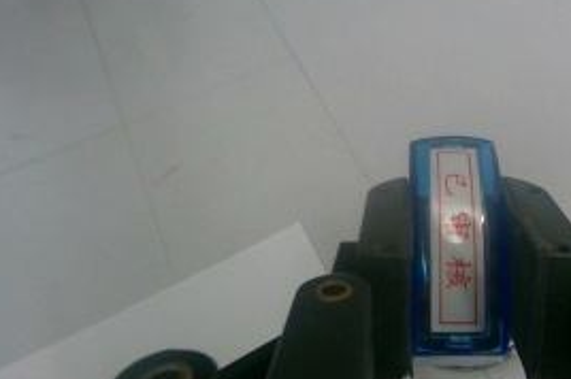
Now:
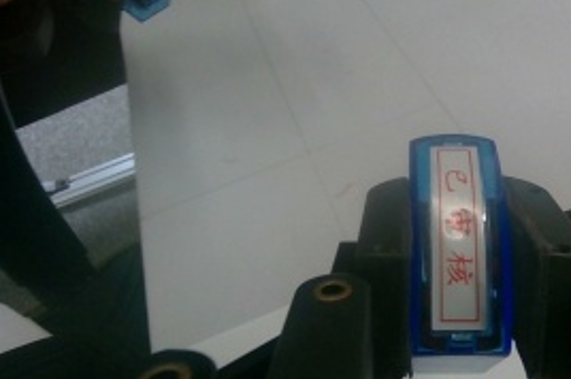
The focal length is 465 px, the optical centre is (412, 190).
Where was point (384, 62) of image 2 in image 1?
[231, 5]
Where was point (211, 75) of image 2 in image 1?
[2, 19]
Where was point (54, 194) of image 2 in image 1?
out of view
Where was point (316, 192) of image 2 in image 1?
[130, 179]
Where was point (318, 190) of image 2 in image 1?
[133, 176]
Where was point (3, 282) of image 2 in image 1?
out of view
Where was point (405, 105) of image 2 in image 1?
[252, 62]
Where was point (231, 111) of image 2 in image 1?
[26, 70]
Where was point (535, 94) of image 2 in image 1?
[410, 48]
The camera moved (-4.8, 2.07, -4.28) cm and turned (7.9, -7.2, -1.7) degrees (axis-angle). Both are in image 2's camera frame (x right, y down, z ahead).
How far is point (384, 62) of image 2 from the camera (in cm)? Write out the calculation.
Same point in image 1: (231, 5)
Lens distortion: small
Without the rotation = (231, 5) rotated by (-7.9, 7.2, 1.7) degrees = (306, 77)
Shift in x = 306 − 384 = -78 px
Pixels from centre = 306 − 412 = -106 px
Depth = (focal length × move right − pixels from centre × move ahead) ÷ shift = (465 × (-4.8) − (-106) × (-4.28)) ÷ (-78) = (-2232 − 453.68) ÷ (-78) = -2685.68 ÷ (-78) = 34.4 cm
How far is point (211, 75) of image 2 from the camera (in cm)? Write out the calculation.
Same point in image 1: (2, 19)
Lens distortion: small
Without the rotation = (2, 19) rotated by (-7.9, 7.2, 1.7) degrees = (112, 91)
Shift in x = 112 − 211 = -99 px
Pixels from centre = 112 − 412 = -300 px
Depth = (focal length × move right − pixels from centre × move ahead) ÷ shift = (465 × (-4.8) − (-300) × (-4.28)) ÷ (-99) = (-2232 − 1284) ÷ (-99) = -3516 ÷ (-99) = 35.5 cm
